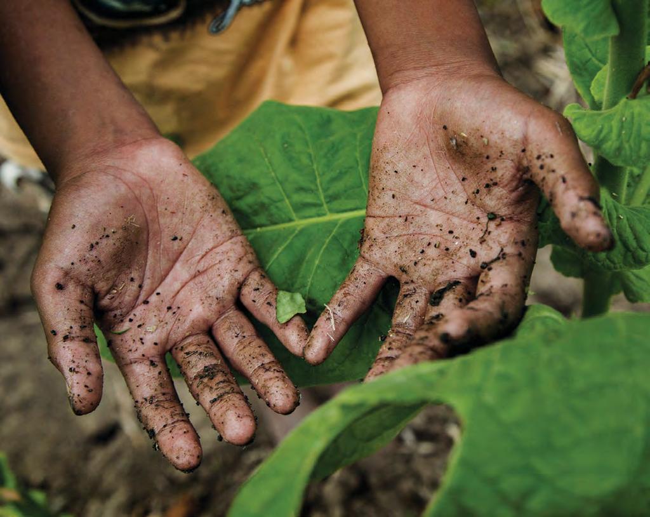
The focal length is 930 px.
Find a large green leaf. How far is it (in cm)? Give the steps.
Position in the image: (303, 218)
Endpoints: (280, 104), (334, 380)
Span in pixels = √((334 − 280)² + (380 − 104)²) = 281 px
Actual span ≈ 18.5 cm
Depth = focal length × actual span ÷ span in pixels = 930 × 18.5 ÷ 281 = 61.2 cm
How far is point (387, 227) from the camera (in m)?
0.542
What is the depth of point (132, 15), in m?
0.662
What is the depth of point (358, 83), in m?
0.763
